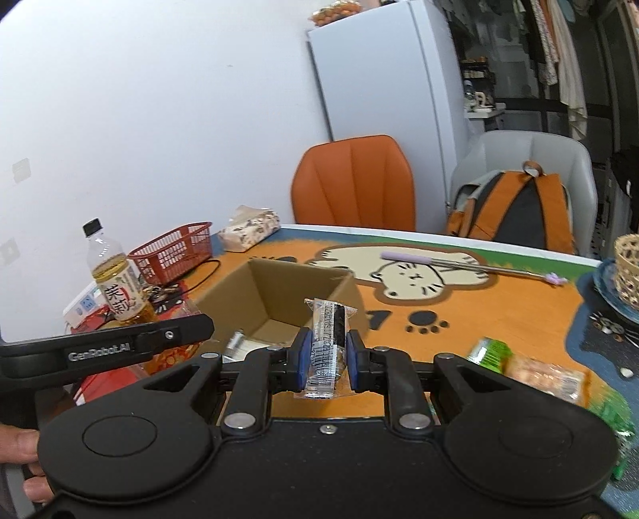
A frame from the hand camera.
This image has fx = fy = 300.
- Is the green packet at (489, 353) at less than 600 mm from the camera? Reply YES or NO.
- YES
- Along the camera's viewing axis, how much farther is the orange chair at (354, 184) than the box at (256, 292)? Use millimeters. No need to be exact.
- Approximately 751 mm.
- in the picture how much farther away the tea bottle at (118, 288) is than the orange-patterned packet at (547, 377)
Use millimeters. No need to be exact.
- 151 mm more distance.
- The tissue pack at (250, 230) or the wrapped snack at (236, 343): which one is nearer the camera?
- Pretty sure it's the wrapped snack.
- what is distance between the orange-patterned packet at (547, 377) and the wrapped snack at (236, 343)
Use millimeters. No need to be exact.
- Estimated: 332 mm.
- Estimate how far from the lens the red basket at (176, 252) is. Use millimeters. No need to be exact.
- 615 mm or so.
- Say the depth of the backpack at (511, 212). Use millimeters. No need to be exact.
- Roughly 636 mm.
